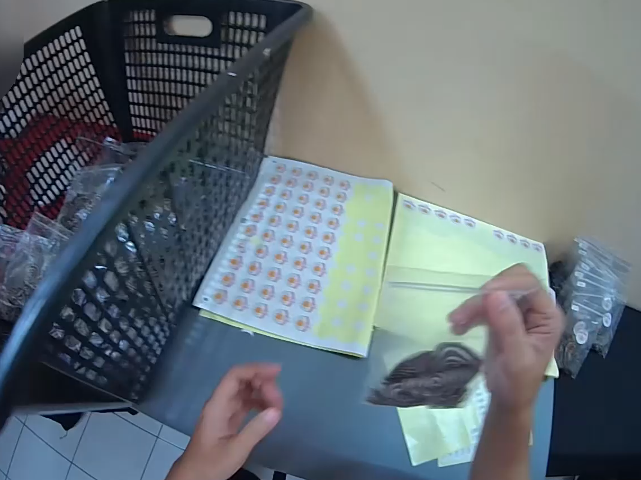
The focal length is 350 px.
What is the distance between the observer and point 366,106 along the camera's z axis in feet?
1.661

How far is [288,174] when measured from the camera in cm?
62.2

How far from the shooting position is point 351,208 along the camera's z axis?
1.946ft

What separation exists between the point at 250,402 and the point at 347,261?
0.287m

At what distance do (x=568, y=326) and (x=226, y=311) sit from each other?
2.014 ft

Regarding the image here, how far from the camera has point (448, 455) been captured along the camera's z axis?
1.222 ft

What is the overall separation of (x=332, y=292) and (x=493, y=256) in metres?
0.313

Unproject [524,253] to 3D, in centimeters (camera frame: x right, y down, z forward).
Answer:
(39.3, 2.7, 58.6)

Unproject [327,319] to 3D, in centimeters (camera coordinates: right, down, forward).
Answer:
(1.0, 11.0, 47.1)

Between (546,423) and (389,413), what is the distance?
0.904ft

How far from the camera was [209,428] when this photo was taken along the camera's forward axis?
0.238 meters

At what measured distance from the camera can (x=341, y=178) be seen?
2.085 feet

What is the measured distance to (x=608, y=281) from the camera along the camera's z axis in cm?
53.2

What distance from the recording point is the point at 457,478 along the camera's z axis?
1.161 feet

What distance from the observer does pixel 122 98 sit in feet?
1.823

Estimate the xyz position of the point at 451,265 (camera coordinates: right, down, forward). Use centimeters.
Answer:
(21.7, 4.3, 54.7)
